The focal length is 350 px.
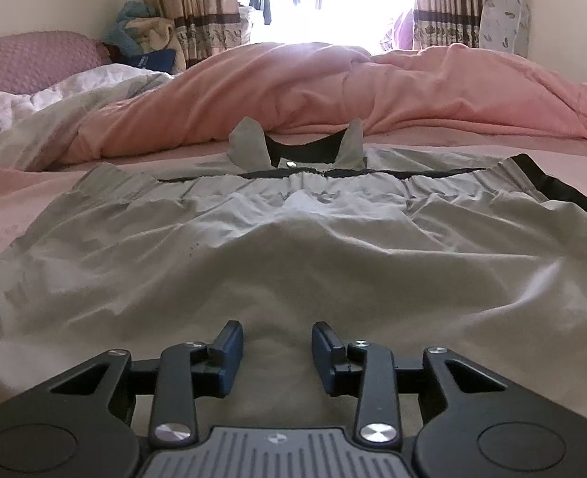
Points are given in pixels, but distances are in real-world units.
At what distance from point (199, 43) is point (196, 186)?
2.13m

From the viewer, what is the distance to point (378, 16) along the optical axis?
2524mm

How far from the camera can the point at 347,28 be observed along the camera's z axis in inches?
107.59

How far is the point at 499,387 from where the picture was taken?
0.07 meters

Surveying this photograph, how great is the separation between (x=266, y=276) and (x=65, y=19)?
2.43 meters

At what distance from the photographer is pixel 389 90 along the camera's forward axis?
615 millimetres

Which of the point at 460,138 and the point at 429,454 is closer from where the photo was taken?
the point at 429,454

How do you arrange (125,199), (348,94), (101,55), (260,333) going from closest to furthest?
(260,333) → (125,199) → (348,94) → (101,55)

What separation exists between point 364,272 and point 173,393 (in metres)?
0.12

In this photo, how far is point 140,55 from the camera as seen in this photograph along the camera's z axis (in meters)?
1.92

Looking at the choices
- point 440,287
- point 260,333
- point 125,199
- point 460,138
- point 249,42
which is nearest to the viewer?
point 260,333

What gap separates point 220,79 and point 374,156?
358 millimetres

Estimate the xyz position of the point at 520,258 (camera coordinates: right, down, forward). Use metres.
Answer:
(0.142, 0.011, 0.185)

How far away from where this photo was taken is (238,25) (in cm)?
197.8

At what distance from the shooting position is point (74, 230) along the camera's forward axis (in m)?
0.28

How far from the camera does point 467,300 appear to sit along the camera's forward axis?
0.533ft

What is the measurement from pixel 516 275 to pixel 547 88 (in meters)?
0.71

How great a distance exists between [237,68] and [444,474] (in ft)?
2.14

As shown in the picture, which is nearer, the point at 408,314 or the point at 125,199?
the point at 408,314

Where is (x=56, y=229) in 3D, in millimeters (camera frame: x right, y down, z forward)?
(-224, -10, 276)

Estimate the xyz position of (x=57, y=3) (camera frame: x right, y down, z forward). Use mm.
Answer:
(-1437, -1485, 1412)

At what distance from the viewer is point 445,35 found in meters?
1.95

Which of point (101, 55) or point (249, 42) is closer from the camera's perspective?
point (101, 55)
